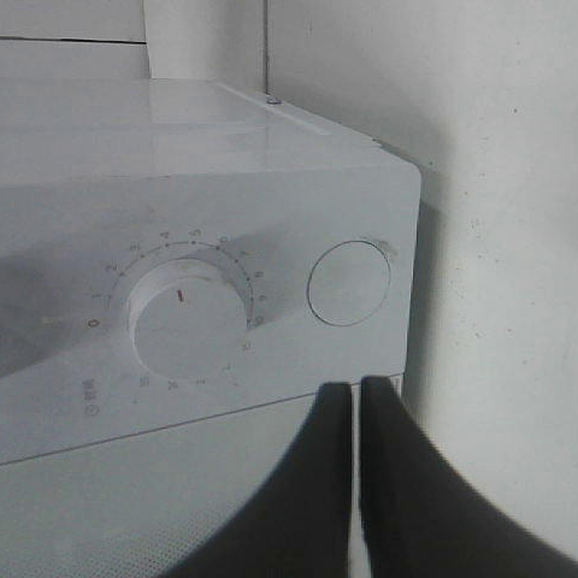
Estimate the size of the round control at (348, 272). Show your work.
Actual size ~ 3.4 cm
Edge pixels: (348, 242), (348, 325)
Apparent size = 325 - 242 = 83 px
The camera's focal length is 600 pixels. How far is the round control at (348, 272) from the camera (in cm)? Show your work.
Depth = focal length * actual size / apparent size = 600 * 3.4 / 83 = 24.6 cm
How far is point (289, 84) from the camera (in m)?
0.395
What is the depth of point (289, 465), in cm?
8.3
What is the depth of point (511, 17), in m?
0.204
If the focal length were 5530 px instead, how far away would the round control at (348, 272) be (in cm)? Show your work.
Depth = focal length * actual size / apparent size = 5530 * 3.4 / 83 = 226.5 cm
